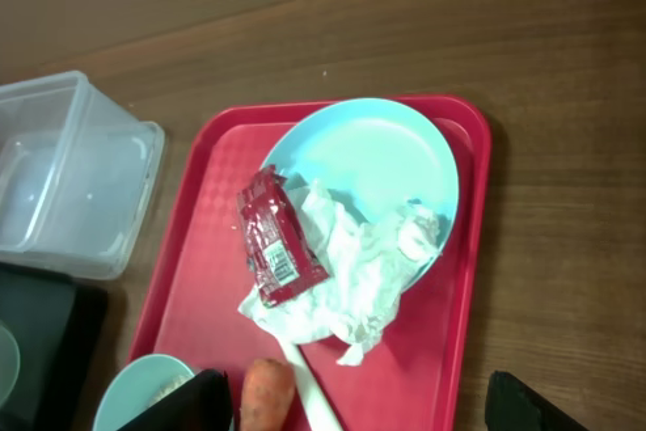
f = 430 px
### Which way across the photo must the red tray seen at column 392, row 394 be dragged so that it reaches the red wrapper? Answer right or left.
Left

### Is the pale blue plate seen at column 366, row 146 out of reach for the gripper fingertips if they can only go 20 inches in a straight line? (yes/no)
No

### Considering only vertical motion in the image, which direction moves the gripper toward the red tray seen at column 392, row 394?
Down

### To head to the pale blue plate seen at column 366, row 146, should the red wrapper move down or up in the image?
Up

